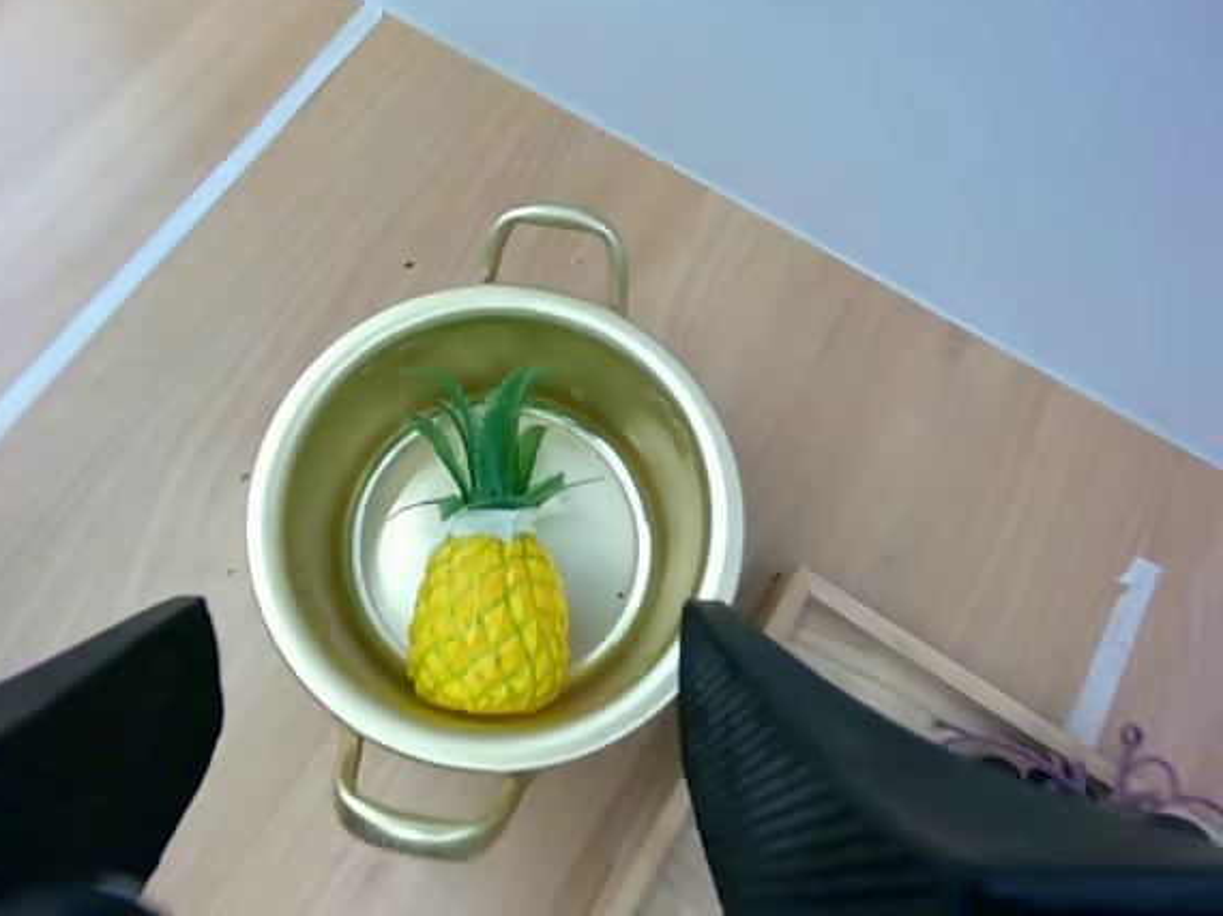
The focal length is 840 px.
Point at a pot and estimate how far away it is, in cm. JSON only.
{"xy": [644, 539], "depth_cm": 33.7}
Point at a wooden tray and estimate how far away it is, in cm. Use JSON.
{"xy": [852, 646], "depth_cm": 32.5}
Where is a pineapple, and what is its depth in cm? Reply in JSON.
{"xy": [490, 616], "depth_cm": 27.7}
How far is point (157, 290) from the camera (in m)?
0.381
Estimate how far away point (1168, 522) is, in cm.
35.5
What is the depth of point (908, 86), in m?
0.293
